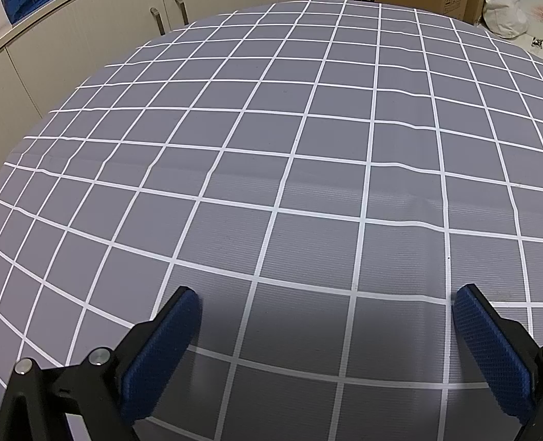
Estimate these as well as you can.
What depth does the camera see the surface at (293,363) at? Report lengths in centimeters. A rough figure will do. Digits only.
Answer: 10
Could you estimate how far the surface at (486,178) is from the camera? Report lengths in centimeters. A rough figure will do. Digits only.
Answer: 13
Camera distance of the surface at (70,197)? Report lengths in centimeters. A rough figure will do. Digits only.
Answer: 16
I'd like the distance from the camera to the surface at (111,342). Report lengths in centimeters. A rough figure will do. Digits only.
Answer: 11
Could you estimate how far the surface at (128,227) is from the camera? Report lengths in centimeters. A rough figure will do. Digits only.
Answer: 15
